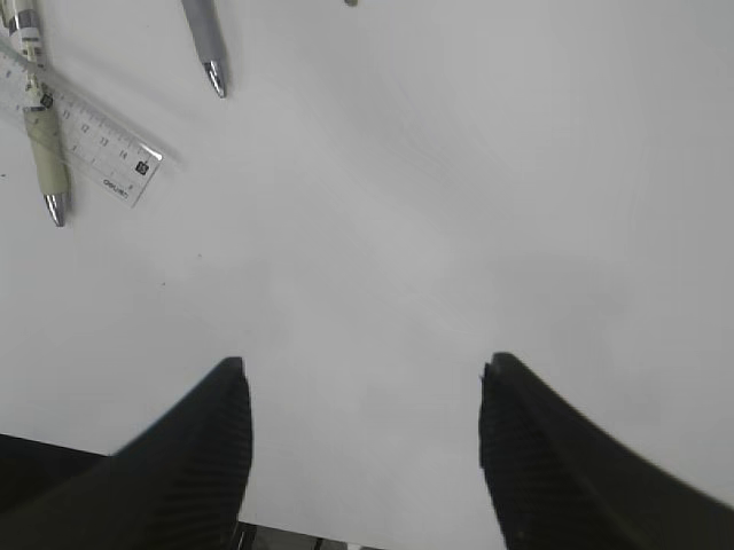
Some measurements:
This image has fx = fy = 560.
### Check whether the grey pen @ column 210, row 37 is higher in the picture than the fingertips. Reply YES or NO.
YES

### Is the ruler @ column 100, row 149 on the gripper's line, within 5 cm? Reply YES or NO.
NO

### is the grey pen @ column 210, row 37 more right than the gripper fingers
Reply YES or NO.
NO

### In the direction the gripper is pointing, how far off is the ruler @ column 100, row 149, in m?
0.154

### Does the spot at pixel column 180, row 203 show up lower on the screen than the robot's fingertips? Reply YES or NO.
NO

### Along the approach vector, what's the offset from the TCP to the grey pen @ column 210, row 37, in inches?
6.6

